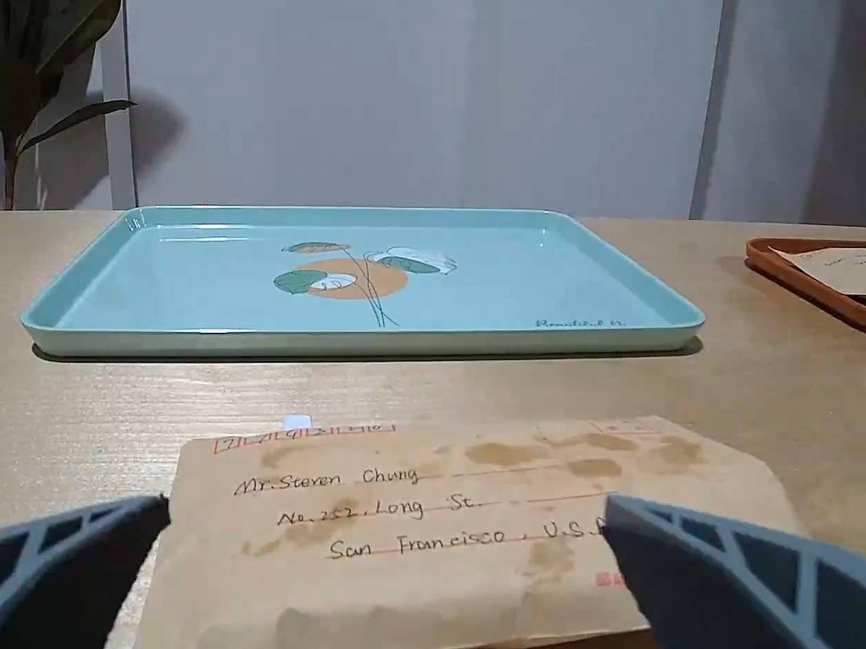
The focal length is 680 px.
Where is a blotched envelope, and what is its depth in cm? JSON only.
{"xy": [443, 546], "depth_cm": 16.9}
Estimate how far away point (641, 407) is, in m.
0.284
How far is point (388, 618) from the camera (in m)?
0.155
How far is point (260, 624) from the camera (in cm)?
15.2
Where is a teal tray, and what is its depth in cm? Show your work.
Pixel: (95, 296)
Opposite edges: (51, 284), (663, 281)
Apparent size = √((663 − 51)² + (284 − 281)²) = 612 px
Physical size ≈ 34.5 cm
Distance from the camera = focal length × physical size / apparent size = 680 × 34.5 / 612 = 38.3 cm
